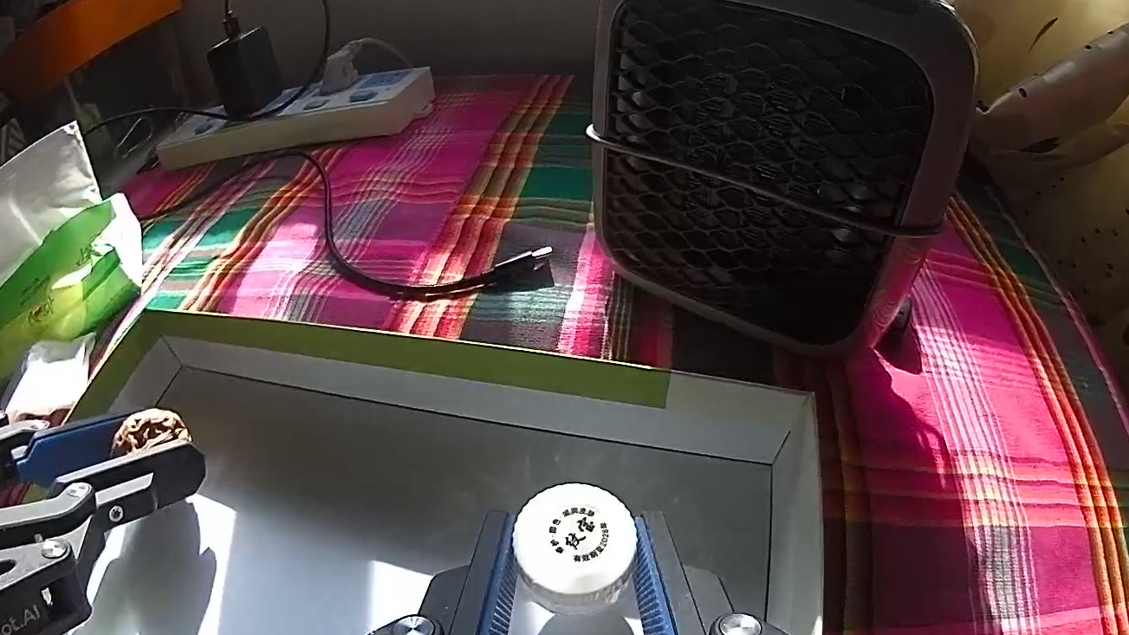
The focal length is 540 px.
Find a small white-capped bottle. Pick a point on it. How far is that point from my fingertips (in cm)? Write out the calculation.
Where the fingertips would meet: pixel (572, 540), depth ≈ 12.9 cm
Small white-capped bottle: pixel (575, 560), depth ≈ 10.8 cm
Ahead = object depth − fingertip depth = 10.8 − 12.9 = -2.1 cm
Right of the fingertips ≈ 0.1 cm
Down from the fingertips ≈ -0.2 cm
Total distance = √(ahead² + right² + down²) = √((-2.1)² + 0.1² + (-0.2)²) = 2.1 cm
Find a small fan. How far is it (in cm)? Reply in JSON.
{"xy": [773, 159], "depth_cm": 13.0}
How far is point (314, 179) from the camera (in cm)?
28.3
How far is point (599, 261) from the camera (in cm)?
21.5
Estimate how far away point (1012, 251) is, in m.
0.233
